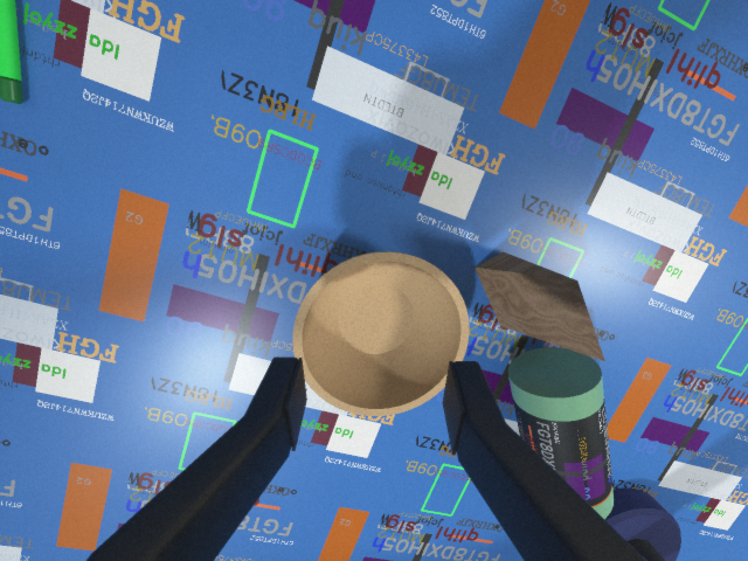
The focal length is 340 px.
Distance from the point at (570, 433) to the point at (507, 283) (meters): 0.085
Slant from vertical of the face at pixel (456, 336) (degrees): 17
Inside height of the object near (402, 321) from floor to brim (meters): 0.027
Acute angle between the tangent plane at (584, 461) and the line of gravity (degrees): 85
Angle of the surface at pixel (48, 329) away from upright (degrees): 90
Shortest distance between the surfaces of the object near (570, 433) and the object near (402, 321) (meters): 0.040
